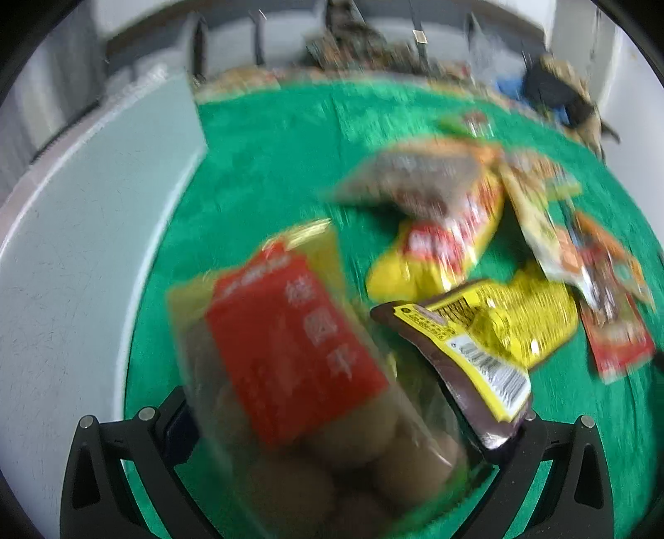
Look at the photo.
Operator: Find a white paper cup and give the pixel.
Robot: white paper cup not visible
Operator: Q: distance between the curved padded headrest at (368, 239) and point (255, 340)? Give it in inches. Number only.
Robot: not visible
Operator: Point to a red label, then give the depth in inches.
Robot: (291, 344), 2.6 inches
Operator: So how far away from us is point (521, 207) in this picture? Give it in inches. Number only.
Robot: 5.0
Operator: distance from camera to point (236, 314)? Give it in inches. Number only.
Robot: 2.8
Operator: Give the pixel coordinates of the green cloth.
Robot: (270, 166)
